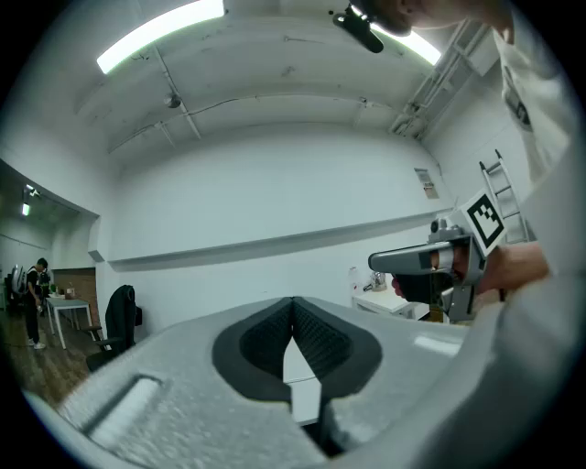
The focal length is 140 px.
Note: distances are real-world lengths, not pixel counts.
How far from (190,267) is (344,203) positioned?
185.0 cm

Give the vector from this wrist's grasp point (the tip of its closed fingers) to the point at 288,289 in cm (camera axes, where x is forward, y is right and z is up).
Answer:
(122.1, -4.2, -51.3)

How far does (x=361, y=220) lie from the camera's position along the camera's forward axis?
1.369 m

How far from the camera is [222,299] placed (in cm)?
127.6

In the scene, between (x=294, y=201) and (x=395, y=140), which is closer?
(x=294, y=201)

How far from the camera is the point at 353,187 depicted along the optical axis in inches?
57.89

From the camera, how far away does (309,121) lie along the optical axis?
1740mm

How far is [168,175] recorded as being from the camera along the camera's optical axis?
142.3cm

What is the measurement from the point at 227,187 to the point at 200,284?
1.116 m

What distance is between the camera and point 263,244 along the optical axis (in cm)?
142.8

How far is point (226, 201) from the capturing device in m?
1.362

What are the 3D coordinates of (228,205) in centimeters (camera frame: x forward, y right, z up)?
(135.0, -66.5, 28.5)

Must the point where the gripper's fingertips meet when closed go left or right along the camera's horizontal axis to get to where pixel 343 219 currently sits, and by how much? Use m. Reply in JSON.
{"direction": "right", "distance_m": 0.520}

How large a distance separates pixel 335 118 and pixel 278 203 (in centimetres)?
171.0

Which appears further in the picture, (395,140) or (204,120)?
(395,140)

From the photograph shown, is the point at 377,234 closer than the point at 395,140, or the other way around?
the point at 377,234

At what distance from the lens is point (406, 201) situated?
148.4 cm

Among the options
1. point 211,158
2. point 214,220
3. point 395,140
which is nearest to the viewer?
point 214,220

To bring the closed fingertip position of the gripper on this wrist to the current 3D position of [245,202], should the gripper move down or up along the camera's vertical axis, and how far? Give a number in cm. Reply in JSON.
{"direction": "up", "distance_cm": 36.3}

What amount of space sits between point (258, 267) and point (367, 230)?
129.4 cm

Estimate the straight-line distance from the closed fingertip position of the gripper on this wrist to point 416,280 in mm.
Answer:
159

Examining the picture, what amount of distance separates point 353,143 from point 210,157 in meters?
1.965

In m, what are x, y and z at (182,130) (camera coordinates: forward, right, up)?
(1.408, -1.593, 1.492)

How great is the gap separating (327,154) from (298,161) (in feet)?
1.331

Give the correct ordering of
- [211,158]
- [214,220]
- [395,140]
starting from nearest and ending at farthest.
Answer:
[214,220]
[211,158]
[395,140]

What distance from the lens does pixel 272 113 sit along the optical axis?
1.544 meters

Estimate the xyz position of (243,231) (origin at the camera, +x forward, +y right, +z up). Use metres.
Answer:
(1.290, -0.475, 0.016)
